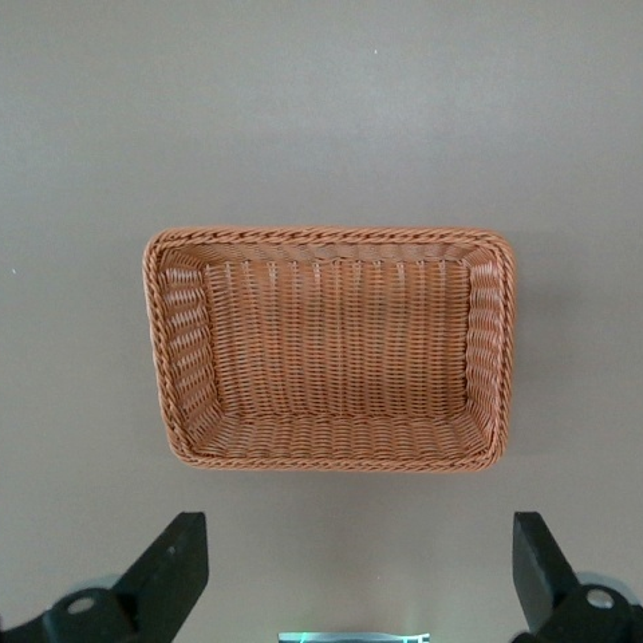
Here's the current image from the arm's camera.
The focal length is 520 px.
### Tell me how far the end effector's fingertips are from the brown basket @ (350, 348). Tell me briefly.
About 39.2 cm from the brown basket.

